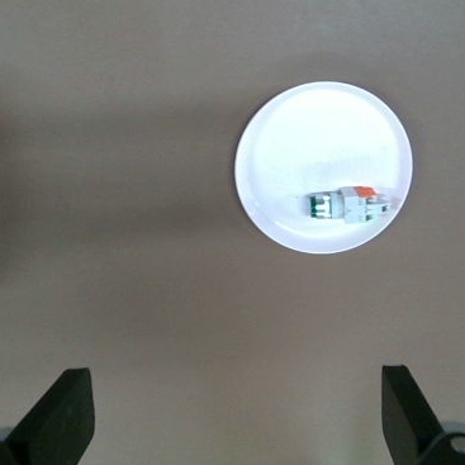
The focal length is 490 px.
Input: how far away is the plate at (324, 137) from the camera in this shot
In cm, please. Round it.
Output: about 51 centimetres
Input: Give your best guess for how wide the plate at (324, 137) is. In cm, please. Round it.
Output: about 18 centimetres
